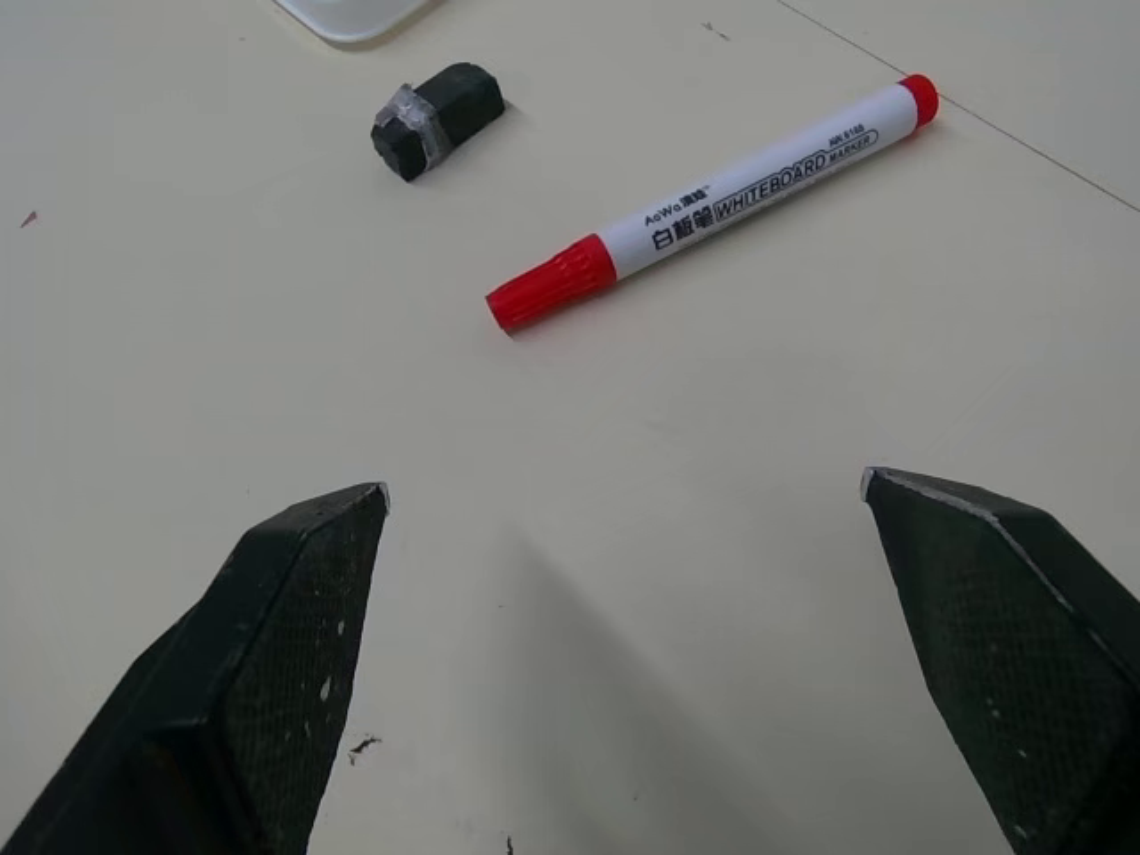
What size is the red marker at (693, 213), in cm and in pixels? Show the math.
Real span ≈ 13.2 cm
Edges: (493, 314), (936, 93)
Span in the image = √((936 − 493)² + (314 − 93)²) = 495 px
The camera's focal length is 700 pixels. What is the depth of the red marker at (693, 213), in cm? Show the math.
Distance = focal length × real span / span in the image = 700 × 13.2 / 495 = 18.7 cm
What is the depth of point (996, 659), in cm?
7.1
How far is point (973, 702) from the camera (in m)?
0.08
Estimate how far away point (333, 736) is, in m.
0.08
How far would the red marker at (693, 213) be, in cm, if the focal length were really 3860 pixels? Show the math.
Distance = focal length × real span / span in the image = 3860 × 13.2 / 495 = 102.9 cm
